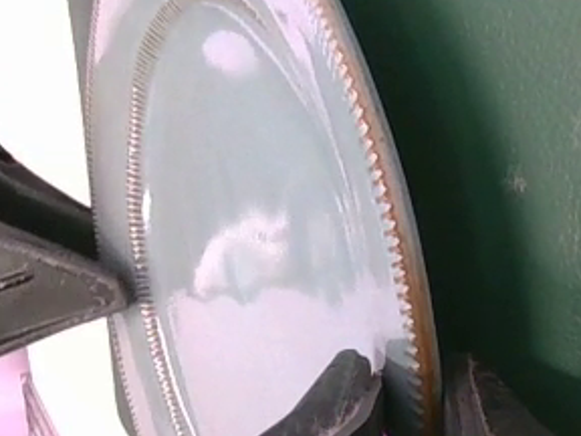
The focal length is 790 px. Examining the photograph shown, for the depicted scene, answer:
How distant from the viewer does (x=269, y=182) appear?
0.20m

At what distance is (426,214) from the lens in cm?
15.7

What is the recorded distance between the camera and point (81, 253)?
0.33 meters

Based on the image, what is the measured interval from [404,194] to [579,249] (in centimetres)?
3.0

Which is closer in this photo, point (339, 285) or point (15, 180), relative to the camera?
point (339, 285)

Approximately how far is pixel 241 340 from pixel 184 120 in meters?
0.07

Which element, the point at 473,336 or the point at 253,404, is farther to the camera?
the point at 253,404

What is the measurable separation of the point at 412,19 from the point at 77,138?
0.31 meters

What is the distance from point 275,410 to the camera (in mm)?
223

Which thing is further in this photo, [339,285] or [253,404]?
[253,404]

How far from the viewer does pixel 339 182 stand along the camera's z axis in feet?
0.55

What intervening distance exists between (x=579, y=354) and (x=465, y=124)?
0.152 ft

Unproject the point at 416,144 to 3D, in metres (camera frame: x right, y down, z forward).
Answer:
(0.025, -0.015, 0.157)

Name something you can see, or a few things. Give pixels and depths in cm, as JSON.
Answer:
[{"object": "plate", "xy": [230, 192], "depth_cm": 22.5}]

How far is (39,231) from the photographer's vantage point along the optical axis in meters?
0.34

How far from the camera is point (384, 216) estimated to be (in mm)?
129

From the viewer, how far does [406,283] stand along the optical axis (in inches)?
4.94

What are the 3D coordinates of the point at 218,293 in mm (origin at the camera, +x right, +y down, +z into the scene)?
(-21, 23, 247)
